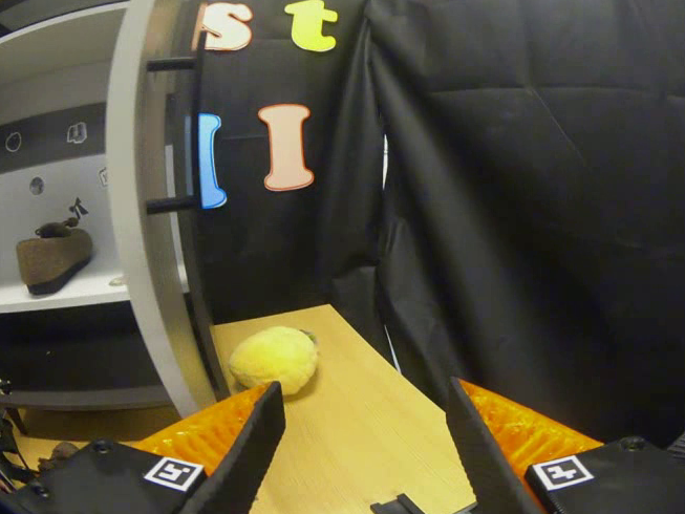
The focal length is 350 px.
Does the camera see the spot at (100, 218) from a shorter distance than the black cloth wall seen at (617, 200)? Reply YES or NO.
NO

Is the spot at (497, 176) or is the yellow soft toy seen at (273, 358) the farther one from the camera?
the spot at (497, 176)

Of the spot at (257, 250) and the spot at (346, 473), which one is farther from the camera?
the spot at (257, 250)

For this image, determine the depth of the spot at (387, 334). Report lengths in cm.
109.9 cm

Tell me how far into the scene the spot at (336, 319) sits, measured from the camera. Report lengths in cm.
94.5 cm

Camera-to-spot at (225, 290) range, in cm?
95.8 cm

